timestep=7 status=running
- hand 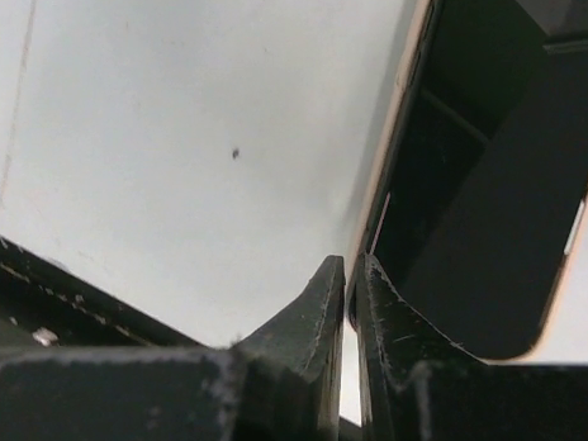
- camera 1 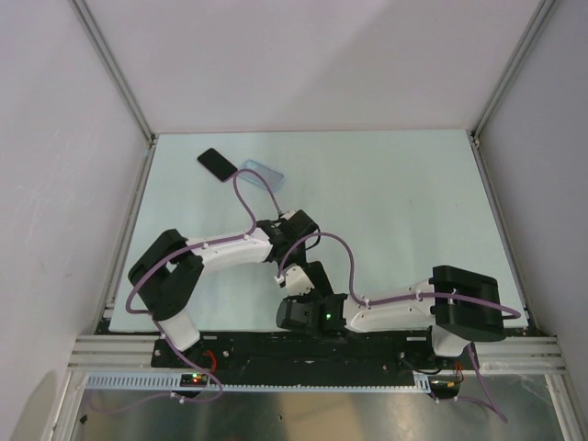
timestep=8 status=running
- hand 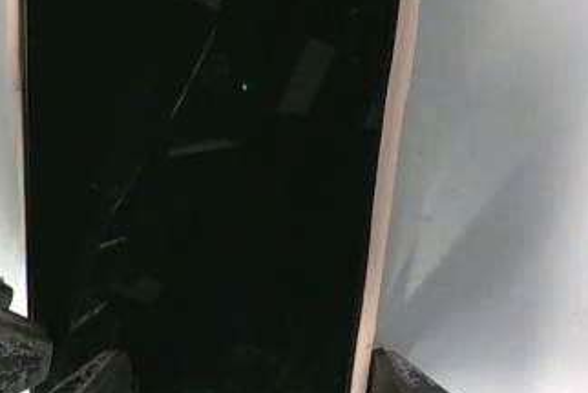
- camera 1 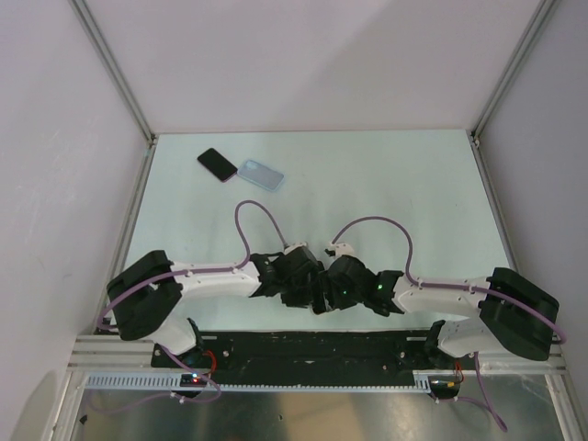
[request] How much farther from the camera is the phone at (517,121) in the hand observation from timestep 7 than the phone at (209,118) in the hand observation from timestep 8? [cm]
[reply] 2.6 centimetres
